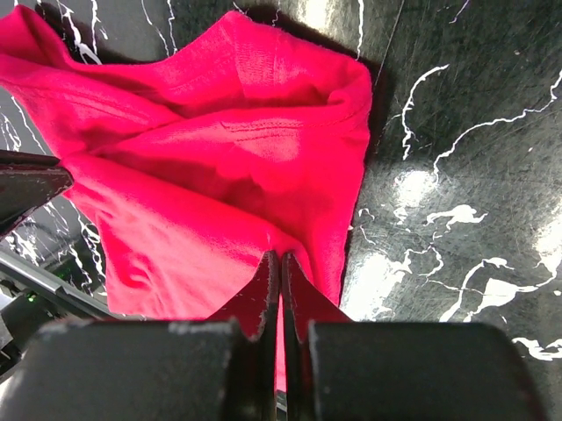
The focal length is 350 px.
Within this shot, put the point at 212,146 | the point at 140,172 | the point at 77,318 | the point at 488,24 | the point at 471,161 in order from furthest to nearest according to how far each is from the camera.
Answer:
the point at 77,318 > the point at 140,172 > the point at 212,146 > the point at 471,161 > the point at 488,24

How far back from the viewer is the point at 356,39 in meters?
0.130

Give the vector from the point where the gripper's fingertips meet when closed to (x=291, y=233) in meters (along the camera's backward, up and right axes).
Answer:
(-0.017, 0.010, 0.005)

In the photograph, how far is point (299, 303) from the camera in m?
0.089

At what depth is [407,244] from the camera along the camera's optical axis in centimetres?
17.3

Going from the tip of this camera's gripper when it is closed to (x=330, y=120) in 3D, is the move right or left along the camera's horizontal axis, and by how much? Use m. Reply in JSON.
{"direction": "right", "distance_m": 0.019}

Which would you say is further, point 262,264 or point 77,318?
point 77,318

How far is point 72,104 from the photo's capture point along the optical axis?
18.9 cm

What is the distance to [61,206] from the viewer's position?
0.312 meters

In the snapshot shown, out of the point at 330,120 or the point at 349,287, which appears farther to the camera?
the point at 349,287

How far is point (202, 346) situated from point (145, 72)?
0.569 feet

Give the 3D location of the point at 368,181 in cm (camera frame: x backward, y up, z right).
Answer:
(-16.3, 1.6, 4.0)

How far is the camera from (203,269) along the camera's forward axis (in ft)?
0.650

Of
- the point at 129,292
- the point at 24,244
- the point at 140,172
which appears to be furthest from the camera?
the point at 24,244

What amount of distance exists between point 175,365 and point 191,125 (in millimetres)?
145

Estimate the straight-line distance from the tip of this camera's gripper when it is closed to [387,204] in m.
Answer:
0.059

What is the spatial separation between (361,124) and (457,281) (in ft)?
0.320

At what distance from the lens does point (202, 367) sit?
3.2 cm

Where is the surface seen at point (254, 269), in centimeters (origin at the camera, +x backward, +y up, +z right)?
(-16.2, -2.6, -1.4)

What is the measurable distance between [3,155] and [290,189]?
15.0 centimetres

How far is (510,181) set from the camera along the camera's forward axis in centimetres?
13.5

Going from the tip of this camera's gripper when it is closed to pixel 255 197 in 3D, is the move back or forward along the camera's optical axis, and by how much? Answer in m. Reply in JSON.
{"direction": "forward", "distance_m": 0.023}

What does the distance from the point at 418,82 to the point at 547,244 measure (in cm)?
8.8

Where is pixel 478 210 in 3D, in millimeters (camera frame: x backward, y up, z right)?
(-148, 1, 84)

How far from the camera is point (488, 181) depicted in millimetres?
139

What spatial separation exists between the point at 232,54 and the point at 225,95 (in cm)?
1.9

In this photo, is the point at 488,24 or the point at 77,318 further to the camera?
the point at 77,318
